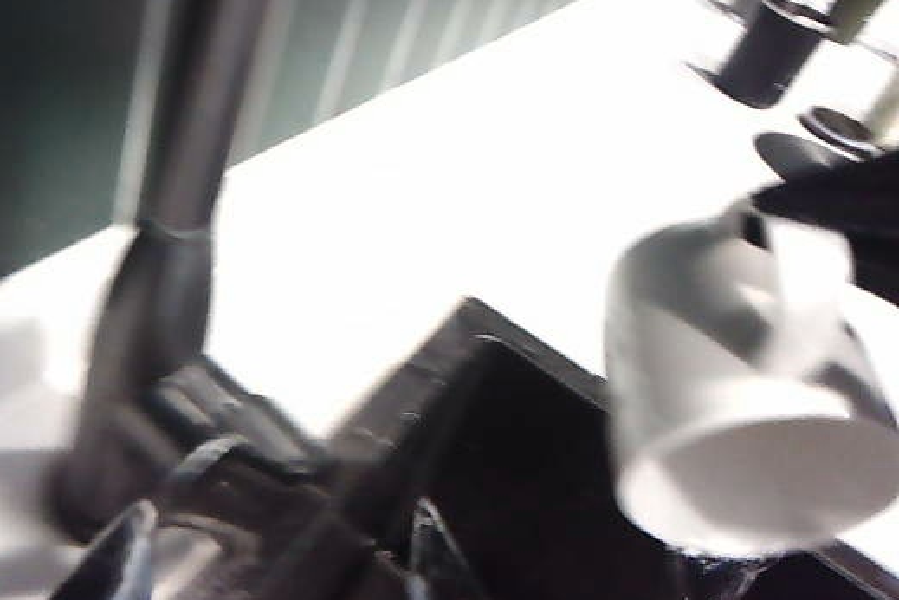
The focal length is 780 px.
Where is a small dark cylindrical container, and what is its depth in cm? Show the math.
Location: (789, 28)
Endpoints: (743, 37), (799, 68)
Size in the image = sqrt((799 - 743)^2 + (68 - 37)^2) = 64 px
True size ≈ 6.8 cm
Depth = focal length * true size / size in the image = 780 * 6.8 / 64 = 82.9 cm
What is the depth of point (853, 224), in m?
0.220
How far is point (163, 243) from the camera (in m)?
0.225
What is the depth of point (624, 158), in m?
0.702
